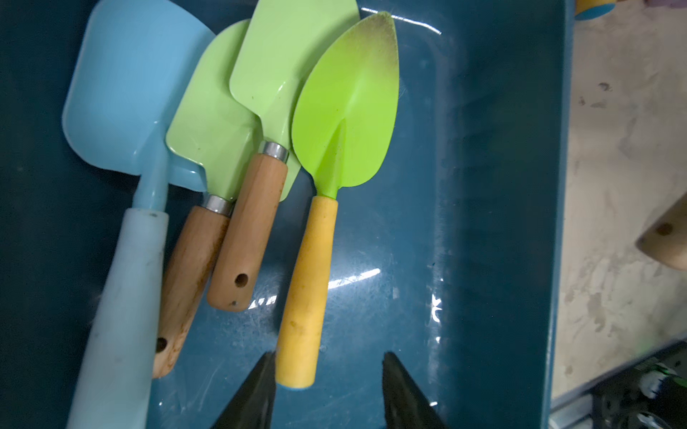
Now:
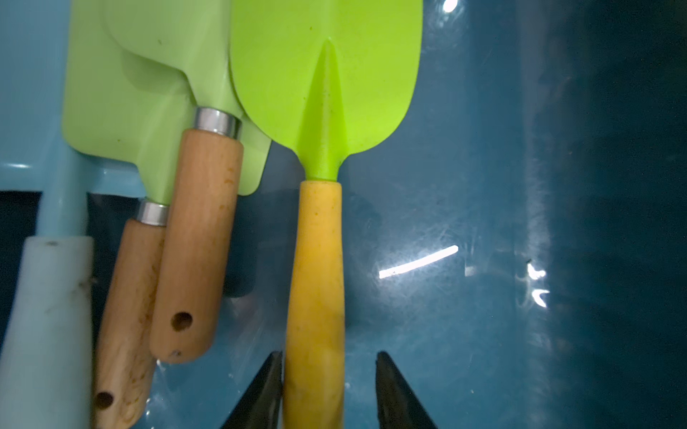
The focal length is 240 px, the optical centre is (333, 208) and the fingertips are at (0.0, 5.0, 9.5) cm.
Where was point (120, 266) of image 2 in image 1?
[189, 239]
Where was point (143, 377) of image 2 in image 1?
[186, 331]
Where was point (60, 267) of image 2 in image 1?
[156, 233]
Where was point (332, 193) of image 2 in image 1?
[334, 206]
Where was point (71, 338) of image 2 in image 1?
[155, 288]
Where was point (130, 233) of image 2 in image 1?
[200, 216]
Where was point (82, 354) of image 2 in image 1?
[157, 303]
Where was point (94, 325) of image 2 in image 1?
[162, 284]
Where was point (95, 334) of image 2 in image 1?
[162, 291]
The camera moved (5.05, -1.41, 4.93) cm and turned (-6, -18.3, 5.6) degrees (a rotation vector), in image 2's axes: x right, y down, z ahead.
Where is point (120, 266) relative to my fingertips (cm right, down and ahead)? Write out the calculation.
Same point in image 1: (189, 239)
Lens distortion: small
With the camera's turn undone = (189, 239) rotated by (6, 18.3, -5.6) degrees = (282, 220)
Disparity in x = 282 − 120 = 162 px
Pixels from centre = 282 − 333 = -51 px
Depth = (focal length × move right − pixels from centre × move ahead) / disparity = (240 × 5.05 − (-51) × 4.93) / 162 = (1212 − (-251.43)) / 162 = 1463.43 / 162 = 9.0 cm
Right of the camera ≈ -8.0 cm
Down from the camera ≈ 2.0 cm
From the fingertips = (right, down, depth) − fingertips = (-8.0, 2.0, 9.0) − (0.0, 5.0, 9.5) = (-8.0, -3.0, -0.5) cm
Between the fingers? no
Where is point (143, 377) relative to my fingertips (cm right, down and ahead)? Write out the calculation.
Same point in image 1: (186, 331)
Lens distortion: small
With the camera's turn undone = (186, 331) rotated by (6, 18.3, -5.6) degrees = (290, 297)
Disparity in x = 290 − 143 = 147 px
Pixels from centre = 290 − 333 = -43 px
Depth = (focal length × move right − pixels from centre × move ahead) / disparity = (240 × 5.05 − (-43) × 4.93) / 147 = (1212 − (-211.99)) / 147 = 1423.99 / 147 = 9.7 cm
Right of the camera ≈ -7.6 cm
Down from the camera ≈ 6.4 cm
From the fingertips = (right, down, depth) − fingertips = (-7.6, 6.4, 9.7) − (0.0, 5.0, 9.5) = (-7.6, 1.4, 0.2) cm
Between the fingers? no
